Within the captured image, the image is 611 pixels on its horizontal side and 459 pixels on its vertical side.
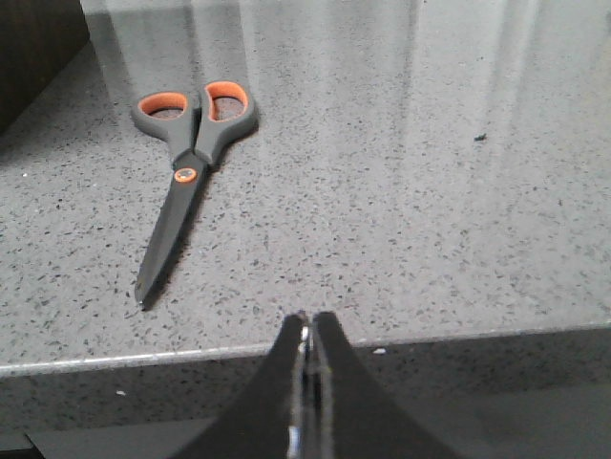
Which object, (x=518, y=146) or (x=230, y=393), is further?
(x=518, y=146)

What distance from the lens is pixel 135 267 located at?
0.20 m

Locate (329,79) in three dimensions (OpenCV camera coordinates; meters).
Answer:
(0.016, -0.105, 0.353)

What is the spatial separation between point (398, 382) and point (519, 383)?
1.77 inches

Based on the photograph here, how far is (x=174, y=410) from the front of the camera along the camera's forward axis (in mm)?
170

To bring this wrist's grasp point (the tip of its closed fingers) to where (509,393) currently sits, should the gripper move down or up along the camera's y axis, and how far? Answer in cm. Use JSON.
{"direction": "down", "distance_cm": 3.3}

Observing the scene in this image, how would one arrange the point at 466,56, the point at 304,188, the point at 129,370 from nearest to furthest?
the point at 129,370 → the point at 304,188 → the point at 466,56

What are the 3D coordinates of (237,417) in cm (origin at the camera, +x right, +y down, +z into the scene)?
(-1.1, 3.0, 7.2)

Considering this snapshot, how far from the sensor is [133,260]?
20.0 cm

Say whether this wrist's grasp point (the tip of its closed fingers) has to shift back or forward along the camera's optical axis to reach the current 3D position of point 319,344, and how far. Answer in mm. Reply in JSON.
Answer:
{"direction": "back", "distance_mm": 22}

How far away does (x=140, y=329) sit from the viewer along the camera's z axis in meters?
0.17

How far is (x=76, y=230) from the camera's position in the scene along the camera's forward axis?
21.7cm

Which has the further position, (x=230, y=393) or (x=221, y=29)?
(x=221, y=29)

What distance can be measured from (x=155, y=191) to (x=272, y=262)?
85mm

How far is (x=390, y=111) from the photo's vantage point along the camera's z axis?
30.6 centimetres

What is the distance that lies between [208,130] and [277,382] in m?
0.21

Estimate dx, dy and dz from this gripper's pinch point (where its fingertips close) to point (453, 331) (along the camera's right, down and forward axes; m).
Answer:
(0.050, 0.007, 0.048)

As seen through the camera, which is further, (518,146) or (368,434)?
(518,146)

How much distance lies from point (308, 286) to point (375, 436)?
11.9 cm

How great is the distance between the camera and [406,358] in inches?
6.56

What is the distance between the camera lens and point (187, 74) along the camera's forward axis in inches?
14.66

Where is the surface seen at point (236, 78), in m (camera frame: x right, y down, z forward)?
(-0.056, -0.108, 0.362)

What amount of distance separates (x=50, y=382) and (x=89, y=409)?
0.055 ft

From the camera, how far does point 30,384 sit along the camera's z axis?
0.16 m

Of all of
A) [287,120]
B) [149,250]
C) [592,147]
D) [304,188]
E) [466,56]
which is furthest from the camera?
[466,56]

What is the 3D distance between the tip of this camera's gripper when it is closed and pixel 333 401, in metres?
0.04

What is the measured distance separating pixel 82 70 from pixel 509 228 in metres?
0.35
